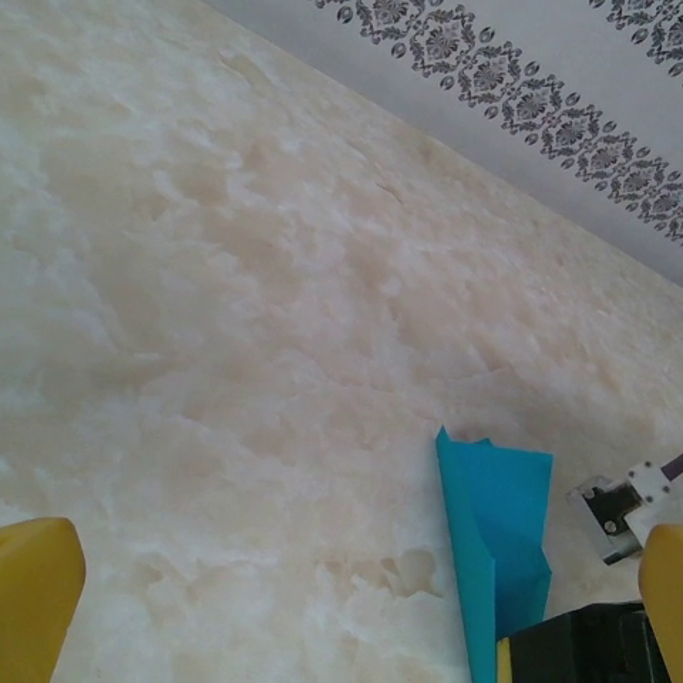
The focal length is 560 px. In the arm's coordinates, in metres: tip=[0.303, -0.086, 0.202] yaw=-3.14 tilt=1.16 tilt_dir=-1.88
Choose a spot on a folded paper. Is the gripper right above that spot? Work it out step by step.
Folded paper: at (510, 512)
Where the gripper would land: (91, 652)
Offset right in the image: about 0.236 m
Offset up in the image: about 0.097 m
Image right, in the arm's axes = (cos(yaw), sin(yaw)) = (cos(-3.14), sin(-3.14)) = (-1.000, -0.002)
Image up, in the arm's axes = (-sin(yaw), cos(yaw)) = (0.002, -1.000)
Move = offset right * image right + offset up * image up = 0.236 * (-1.000, -0.002) + 0.097 * (0.002, -1.000) = (-0.236, -0.097) m
Goal = tip + move = (0.303, -0.086) + (-0.236, -0.097) = (0.067, -0.183) m
Distance to move = sqrt((-0.236)^2 + (-0.097)^2) = 0.255 m
Lined up (within 0.02 m)? 0.255 >= 0.02, so no
